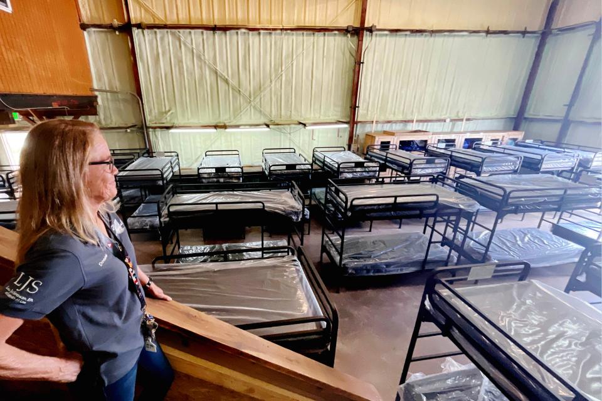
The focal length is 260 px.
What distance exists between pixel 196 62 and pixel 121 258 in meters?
6.20

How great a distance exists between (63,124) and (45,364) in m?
0.81

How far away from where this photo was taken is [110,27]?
5477 mm

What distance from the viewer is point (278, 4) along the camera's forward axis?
228 inches

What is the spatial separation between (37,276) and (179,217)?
2.50 metres

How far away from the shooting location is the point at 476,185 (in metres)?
3.77

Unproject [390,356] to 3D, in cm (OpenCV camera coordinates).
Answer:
(88, 153, 254)

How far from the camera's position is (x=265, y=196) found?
12.1 feet

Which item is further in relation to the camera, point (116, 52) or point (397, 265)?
point (116, 52)

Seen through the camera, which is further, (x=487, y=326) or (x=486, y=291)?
(x=486, y=291)

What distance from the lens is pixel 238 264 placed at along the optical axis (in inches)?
94.6

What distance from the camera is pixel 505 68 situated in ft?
23.8

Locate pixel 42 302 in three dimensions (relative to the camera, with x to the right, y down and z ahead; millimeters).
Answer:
(-741, 293, 747)

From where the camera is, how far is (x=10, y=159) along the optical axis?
209 inches

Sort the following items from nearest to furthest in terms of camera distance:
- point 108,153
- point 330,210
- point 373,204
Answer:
1. point 108,153
2. point 373,204
3. point 330,210

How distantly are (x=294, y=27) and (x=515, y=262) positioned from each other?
6317 millimetres

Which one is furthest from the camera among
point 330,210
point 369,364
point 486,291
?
point 330,210

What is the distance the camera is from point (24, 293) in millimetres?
727

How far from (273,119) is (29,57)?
4359 millimetres

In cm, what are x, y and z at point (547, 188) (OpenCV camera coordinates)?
(306, -15, 323)

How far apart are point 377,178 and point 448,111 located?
483 centimetres

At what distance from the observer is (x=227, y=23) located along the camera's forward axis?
577 centimetres
